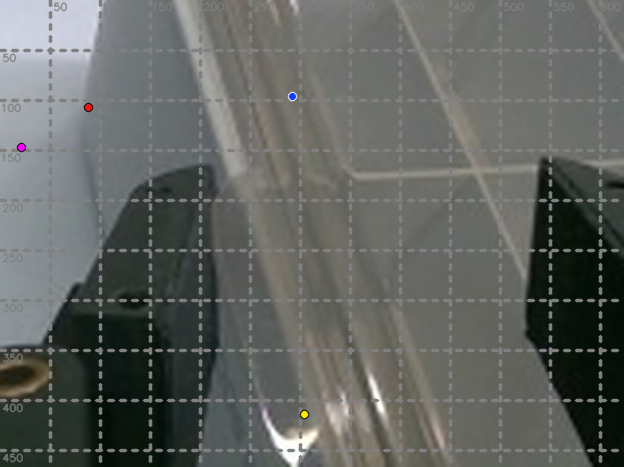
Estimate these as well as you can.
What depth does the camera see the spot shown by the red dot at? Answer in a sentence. Its depth is about 18.5 centimeters.
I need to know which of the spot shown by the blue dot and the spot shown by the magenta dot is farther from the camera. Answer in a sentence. The spot shown by the magenta dot, it's more distant.
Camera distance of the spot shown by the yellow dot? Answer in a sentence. I'd estimate 8.2 centimeters.
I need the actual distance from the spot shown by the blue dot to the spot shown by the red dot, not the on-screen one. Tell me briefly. Close to 10.2 centimeters.
